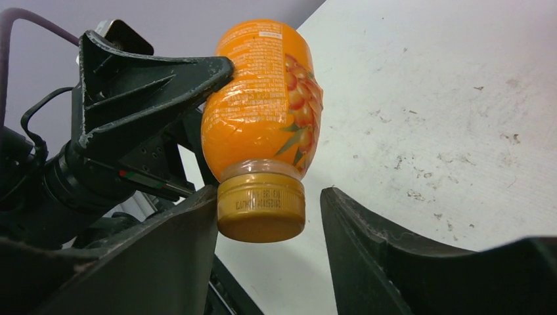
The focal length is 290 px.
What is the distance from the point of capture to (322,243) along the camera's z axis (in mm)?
360

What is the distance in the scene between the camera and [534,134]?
33.0 centimetres

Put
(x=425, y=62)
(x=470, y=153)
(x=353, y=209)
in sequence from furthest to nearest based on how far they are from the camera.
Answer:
(x=425, y=62) > (x=470, y=153) > (x=353, y=209)

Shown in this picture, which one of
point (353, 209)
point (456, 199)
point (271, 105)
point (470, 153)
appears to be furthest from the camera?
point (470, 153)

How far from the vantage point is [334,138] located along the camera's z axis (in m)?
0.455

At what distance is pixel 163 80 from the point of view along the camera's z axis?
0.150 metres

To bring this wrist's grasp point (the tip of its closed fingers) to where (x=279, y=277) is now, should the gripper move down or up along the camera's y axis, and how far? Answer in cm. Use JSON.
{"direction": "down", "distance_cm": 13.3}

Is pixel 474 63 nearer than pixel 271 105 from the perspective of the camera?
No

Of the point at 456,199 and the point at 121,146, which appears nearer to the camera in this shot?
the point at 121,146

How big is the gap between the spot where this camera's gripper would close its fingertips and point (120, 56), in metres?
0.120

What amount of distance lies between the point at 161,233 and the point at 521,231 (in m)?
0.346

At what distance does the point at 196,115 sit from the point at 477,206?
0.311 metres

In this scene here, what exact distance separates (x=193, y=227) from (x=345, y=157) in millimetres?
349

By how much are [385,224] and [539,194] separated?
313 millimetres

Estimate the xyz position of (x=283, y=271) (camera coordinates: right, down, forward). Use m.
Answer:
(0.009, 0.145, 0.360)

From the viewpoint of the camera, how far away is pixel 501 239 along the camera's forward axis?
0.932 feet

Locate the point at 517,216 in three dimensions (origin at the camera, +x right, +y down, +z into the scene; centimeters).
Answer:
(24.8, 6.2, 29.0)

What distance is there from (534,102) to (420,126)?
0.133 m

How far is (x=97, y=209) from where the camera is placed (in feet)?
0.685

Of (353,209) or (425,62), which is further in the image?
(425,62)

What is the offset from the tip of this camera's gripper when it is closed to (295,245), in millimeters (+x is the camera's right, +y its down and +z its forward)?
(28, 98, 226)

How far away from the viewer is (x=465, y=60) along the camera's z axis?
0.437 m

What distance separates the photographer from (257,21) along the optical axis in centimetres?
15.9

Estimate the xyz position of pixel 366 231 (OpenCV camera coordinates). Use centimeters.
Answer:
(2.7, 2.2, 8.5)

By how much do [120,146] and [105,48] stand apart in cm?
6.8

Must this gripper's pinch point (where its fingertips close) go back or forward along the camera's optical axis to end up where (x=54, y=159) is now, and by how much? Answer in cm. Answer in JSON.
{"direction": "forward", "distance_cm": 4.9}

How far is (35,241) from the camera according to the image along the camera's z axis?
0.675ft
